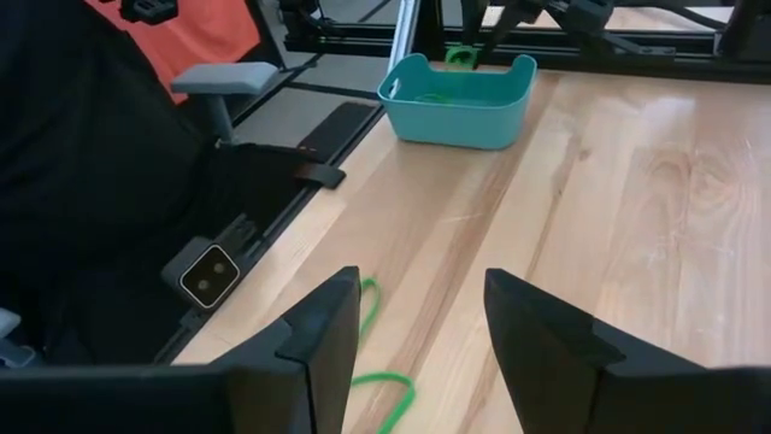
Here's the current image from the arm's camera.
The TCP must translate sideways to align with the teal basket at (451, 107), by two inches right.
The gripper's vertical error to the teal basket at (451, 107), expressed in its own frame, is one inch up.
